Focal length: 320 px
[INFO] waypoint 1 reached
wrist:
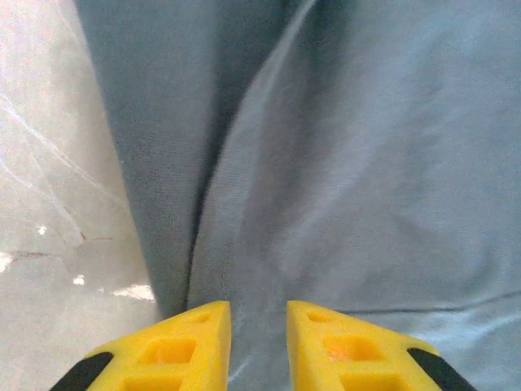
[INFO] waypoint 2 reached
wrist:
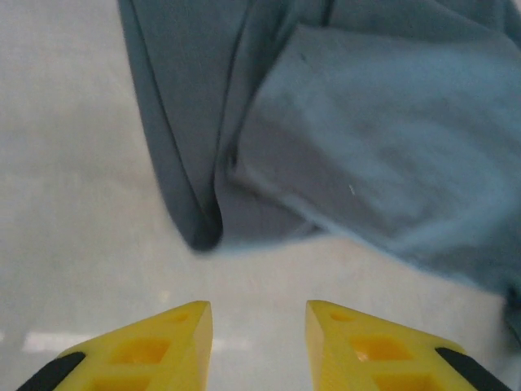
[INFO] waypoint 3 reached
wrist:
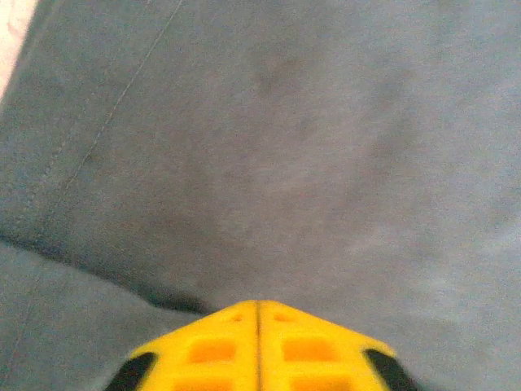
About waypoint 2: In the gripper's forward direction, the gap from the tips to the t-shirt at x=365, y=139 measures 4 inches.
